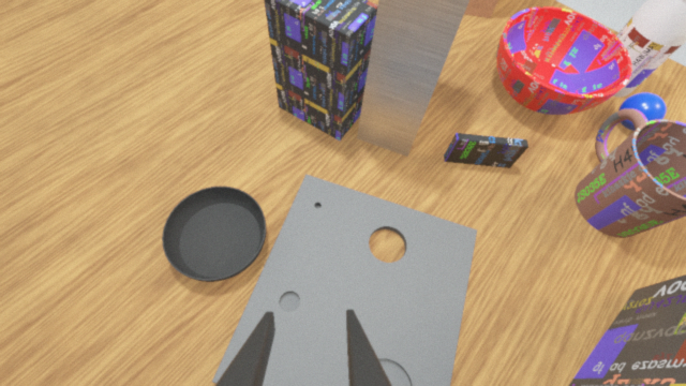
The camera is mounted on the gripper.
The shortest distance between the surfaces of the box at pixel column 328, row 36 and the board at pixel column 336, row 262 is 5.2 cm.
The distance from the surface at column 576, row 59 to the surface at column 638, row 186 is 20.5 cm.
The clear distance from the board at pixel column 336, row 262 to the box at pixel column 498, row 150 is 6.6 cm.
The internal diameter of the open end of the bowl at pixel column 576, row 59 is 12.4 cm.
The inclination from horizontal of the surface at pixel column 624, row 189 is 86 deg.
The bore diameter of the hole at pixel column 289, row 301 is 1.6 cm.
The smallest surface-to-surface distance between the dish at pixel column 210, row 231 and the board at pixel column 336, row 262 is 0.8 cm.
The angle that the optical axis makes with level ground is 62 deg.
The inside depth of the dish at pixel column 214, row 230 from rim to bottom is 1.9 cm.
